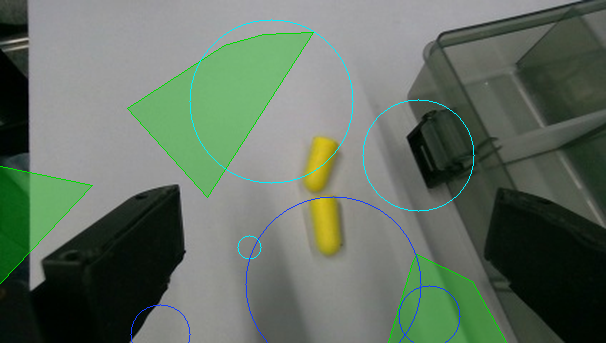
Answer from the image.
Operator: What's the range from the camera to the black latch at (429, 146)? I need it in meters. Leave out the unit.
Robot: 0.129
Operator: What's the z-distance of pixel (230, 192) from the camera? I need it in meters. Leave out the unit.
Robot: 0.145
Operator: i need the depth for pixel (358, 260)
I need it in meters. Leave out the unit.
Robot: 0.135
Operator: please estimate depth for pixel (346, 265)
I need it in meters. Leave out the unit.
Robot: 0.135
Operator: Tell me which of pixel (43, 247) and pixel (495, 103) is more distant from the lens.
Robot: pixel (495, 103)
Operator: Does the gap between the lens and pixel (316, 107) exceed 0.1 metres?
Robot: yes
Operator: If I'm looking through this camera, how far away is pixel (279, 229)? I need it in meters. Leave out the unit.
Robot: 0.140
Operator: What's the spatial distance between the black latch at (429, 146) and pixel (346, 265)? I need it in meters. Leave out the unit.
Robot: 0.061
